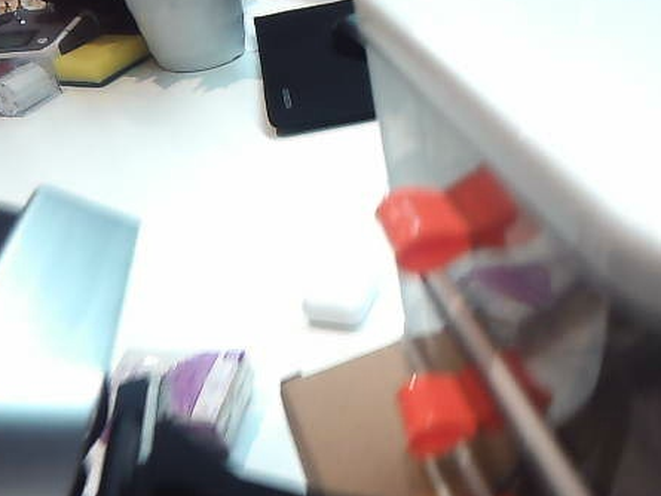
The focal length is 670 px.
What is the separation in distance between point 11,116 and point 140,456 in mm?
788

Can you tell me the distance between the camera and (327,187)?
599mm

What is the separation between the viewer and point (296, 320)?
0.455 meters

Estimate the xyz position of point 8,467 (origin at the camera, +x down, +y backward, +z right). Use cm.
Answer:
(3.3, -10.6, -4.8)

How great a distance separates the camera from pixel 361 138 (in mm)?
667

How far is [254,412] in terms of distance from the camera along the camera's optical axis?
0.391 metres

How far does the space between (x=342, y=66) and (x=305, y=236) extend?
0.305m

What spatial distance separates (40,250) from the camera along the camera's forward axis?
0.133m

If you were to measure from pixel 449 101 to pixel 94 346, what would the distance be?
0.076 metres

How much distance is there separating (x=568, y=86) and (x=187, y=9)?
0.811m

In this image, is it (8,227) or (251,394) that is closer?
(8,227)

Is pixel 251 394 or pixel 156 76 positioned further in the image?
pixel 156 76

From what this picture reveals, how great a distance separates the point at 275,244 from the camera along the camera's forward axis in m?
0.536

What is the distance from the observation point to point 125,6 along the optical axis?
37.72 inches

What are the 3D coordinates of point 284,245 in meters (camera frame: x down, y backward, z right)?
(-0.002, -0.532, -0.036)

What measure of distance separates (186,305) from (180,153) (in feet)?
0.840

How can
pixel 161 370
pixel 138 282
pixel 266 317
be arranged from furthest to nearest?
pixel 138 282
pixel 266 317
pixel 161 370

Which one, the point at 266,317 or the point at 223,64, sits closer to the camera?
the point at 266,317

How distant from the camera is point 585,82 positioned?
102mm

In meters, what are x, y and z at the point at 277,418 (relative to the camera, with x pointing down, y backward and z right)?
(0.097, -0.384, -0.030)

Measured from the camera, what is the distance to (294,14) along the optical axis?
0.956 meters

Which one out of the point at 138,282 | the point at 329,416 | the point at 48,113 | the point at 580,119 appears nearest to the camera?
the point at 580,119
